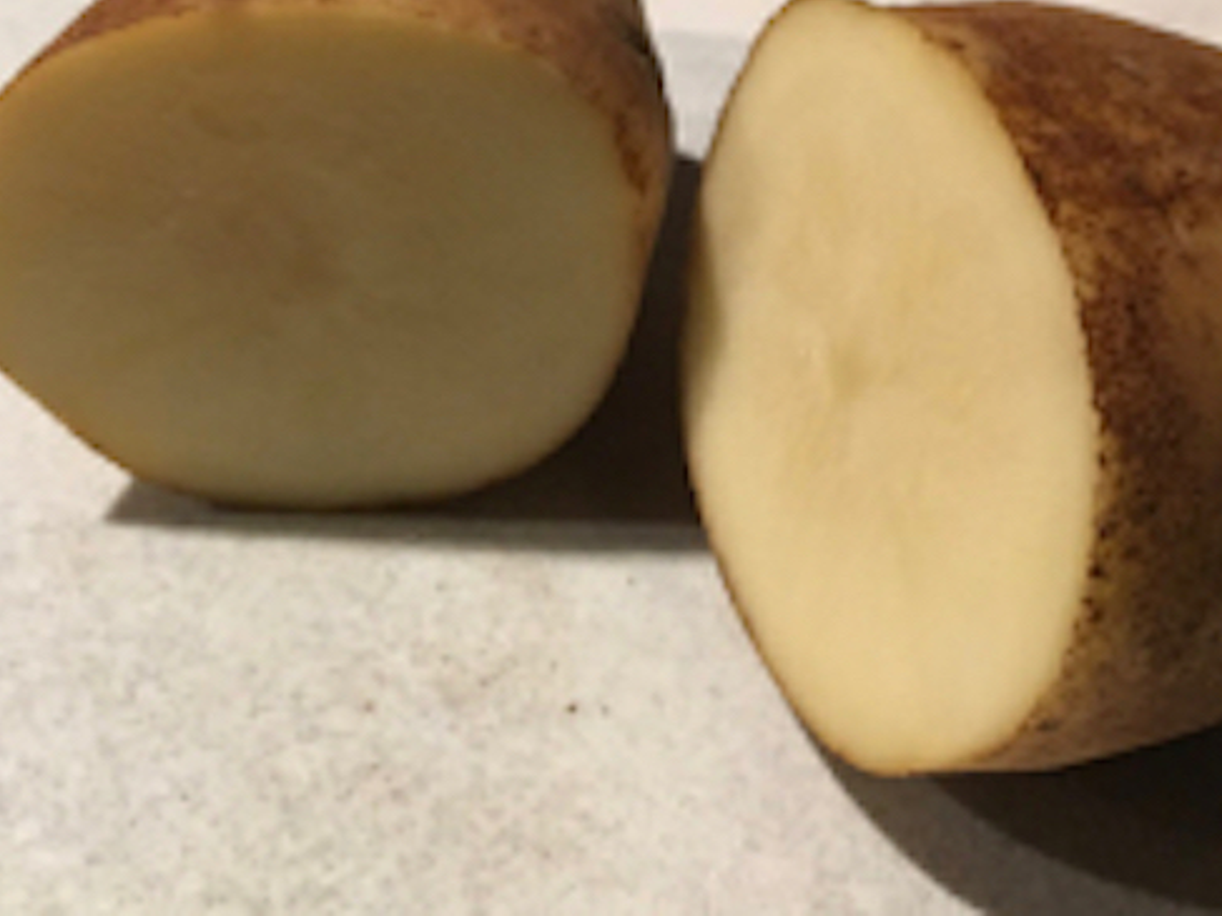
**What length does the cream-colored flesh seen at (889,392) have, in cm?**
about 6.9 cm

